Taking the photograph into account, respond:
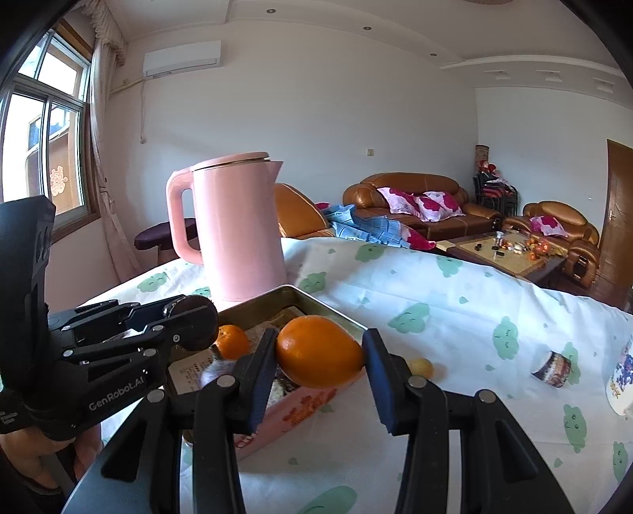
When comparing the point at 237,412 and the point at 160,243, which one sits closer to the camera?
the point at 237,412

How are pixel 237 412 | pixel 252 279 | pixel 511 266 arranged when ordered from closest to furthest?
pixel 237 412, pixel 252 279, pixel 511 266

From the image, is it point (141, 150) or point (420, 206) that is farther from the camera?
point (420, 206)

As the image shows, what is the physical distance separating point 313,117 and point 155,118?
5.471 feet

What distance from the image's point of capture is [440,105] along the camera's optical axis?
8.965 ft

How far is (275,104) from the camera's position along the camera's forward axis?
6.678 ft

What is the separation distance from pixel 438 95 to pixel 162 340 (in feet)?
13.828

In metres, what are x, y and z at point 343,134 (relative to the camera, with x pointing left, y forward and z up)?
(-0.268, 2.428, 1.563)

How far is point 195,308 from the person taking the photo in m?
0.157

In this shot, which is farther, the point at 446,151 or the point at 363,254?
the point at 446,151

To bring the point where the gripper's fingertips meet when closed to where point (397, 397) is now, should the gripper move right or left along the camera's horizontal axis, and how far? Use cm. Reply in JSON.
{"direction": "right", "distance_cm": 2.4}

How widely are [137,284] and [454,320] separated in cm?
55.6

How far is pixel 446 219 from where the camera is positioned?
240.9 cm

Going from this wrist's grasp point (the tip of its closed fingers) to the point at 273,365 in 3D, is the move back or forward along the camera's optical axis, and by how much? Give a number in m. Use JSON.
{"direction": "back", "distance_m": 0.029}

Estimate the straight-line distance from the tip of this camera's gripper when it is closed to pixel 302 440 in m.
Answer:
0.116

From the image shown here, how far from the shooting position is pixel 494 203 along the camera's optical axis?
2.909m

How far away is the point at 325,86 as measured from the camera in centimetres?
213.0

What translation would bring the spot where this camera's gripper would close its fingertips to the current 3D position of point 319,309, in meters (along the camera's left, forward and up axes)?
(0.001, 0.163, -0.009)

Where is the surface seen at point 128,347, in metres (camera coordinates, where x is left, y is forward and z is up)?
(0.099, 0.093, -0.039)

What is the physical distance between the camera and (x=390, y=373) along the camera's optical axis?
82 mm

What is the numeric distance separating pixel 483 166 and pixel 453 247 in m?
2.866

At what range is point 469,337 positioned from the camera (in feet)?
0.878

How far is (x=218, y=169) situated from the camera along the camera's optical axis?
0.282m

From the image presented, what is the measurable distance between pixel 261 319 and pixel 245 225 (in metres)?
0.131

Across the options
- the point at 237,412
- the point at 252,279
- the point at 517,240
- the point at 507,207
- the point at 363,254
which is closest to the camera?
the point at 237,412

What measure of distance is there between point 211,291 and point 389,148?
3014mm

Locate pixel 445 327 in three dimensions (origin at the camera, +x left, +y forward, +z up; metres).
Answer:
(-0.169, 0.290, -0.075)
